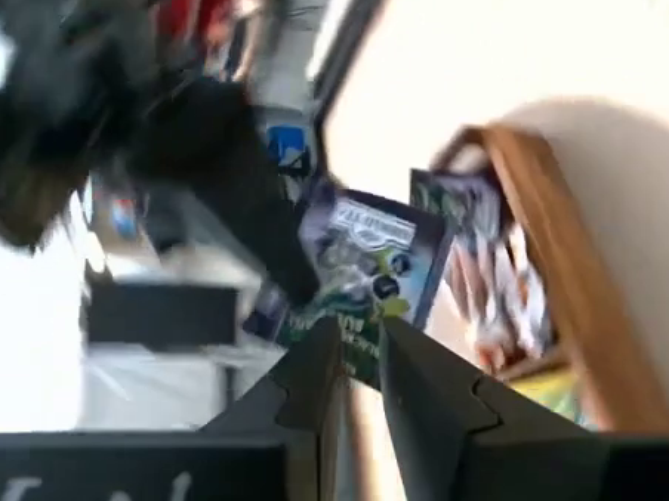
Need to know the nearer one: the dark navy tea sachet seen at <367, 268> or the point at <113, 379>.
The dark navy tea sachet seen at <367, 268>
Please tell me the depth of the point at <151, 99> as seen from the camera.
16.2 centimeters
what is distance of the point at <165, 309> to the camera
491.5 centimeters
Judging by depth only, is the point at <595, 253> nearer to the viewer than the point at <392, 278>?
Nope
